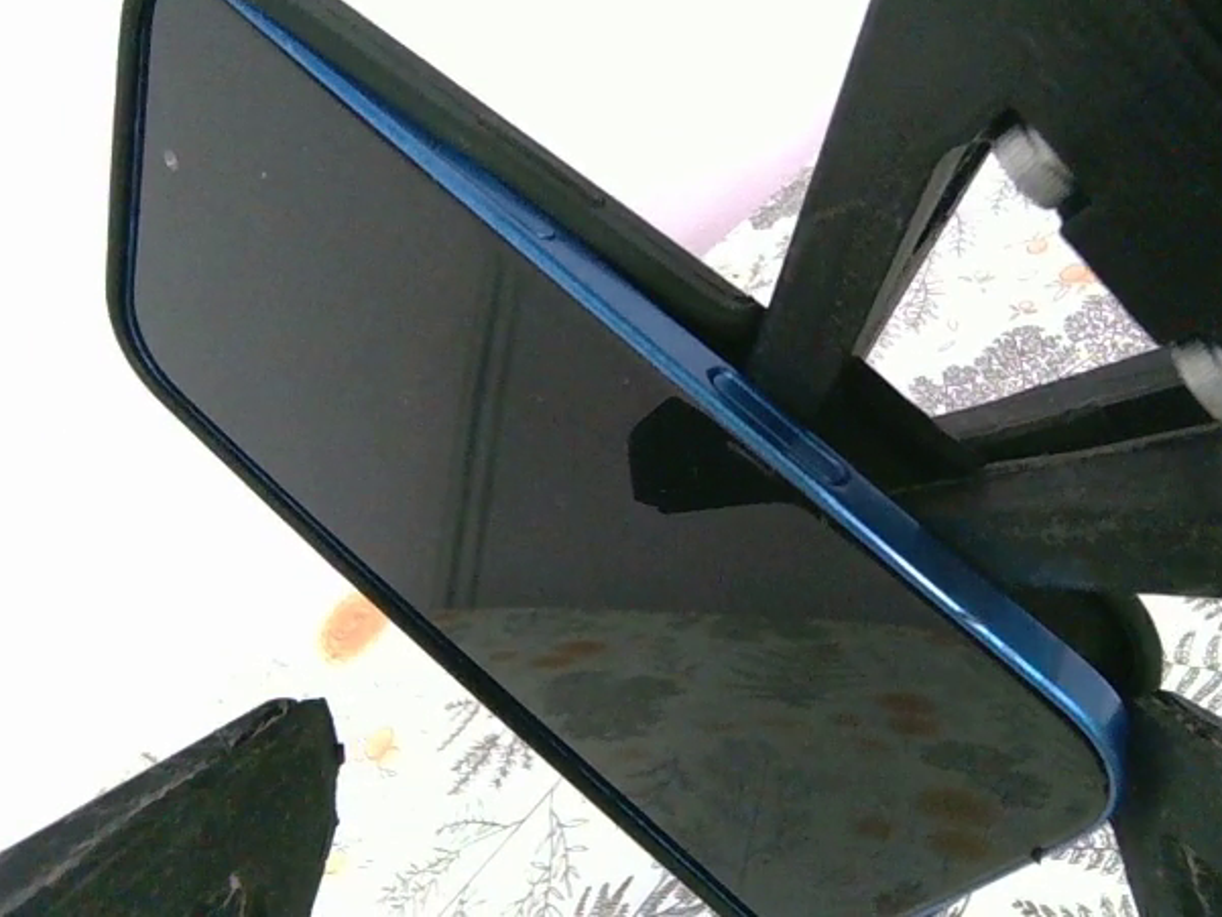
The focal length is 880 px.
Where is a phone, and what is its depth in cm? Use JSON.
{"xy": [779, 682], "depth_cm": 10.4}
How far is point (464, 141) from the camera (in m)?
0.098
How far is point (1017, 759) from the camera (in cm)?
9.2
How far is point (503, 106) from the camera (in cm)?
36.9
